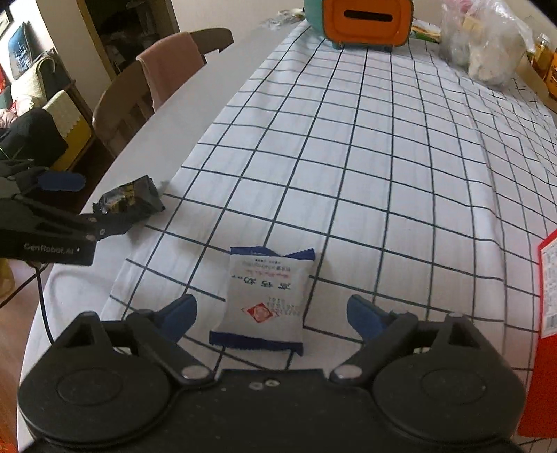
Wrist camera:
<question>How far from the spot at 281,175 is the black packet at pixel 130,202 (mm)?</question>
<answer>149</answer>
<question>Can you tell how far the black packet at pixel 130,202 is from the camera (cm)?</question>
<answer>21.7</answer>
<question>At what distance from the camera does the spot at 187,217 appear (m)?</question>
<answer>0.235</answer>
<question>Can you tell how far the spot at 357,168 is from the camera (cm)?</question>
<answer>24.5</answer>
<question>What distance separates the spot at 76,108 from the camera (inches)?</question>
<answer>45.8</answer>
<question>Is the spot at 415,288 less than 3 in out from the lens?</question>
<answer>No.</answer>
